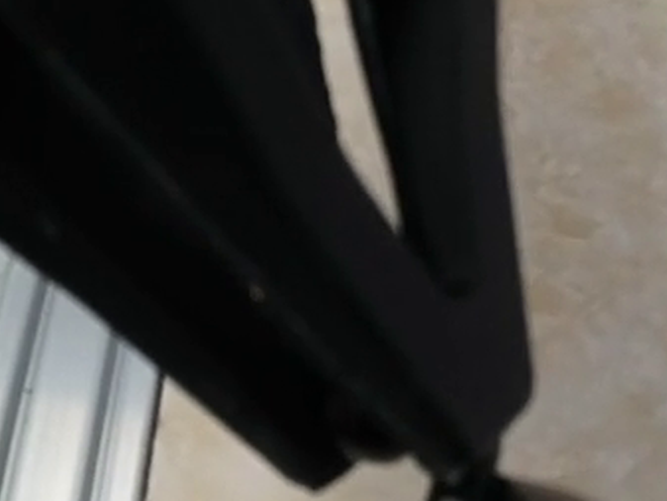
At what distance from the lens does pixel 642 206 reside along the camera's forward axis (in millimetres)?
377

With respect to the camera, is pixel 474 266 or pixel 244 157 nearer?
pixel 244 157

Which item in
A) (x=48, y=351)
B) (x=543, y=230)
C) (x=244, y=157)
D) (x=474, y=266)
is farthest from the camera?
(x=543, y=230)

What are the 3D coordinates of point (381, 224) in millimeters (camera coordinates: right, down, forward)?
(4, -2, 85)

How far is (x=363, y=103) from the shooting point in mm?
407

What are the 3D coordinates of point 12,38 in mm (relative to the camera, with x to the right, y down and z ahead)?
(-30, -20, 92)

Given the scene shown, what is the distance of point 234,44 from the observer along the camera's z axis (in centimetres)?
7.1

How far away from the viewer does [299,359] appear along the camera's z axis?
0.346 ft

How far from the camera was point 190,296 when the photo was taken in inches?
3.89

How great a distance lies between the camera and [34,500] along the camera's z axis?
0.300m

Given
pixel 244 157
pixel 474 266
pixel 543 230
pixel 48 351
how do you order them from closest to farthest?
pixel 244 157 → pixel 474 266 → pixel 48 351 → pixel 543 230

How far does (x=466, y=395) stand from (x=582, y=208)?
0.298 m

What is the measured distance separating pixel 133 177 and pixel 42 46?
1.02 inches

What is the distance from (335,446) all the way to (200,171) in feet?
0.133

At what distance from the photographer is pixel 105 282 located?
0.310ft

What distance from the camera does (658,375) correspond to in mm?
331

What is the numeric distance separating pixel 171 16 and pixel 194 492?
0.253m

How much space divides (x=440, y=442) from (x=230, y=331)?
24mm

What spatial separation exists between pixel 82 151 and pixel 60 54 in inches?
0.89

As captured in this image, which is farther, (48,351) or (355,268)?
(48,351)

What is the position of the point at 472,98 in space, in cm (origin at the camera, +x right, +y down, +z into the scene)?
(1.3, -1.5, 9.7)

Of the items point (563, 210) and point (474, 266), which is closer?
point (474, 266)

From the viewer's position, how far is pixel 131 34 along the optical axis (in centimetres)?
7.0
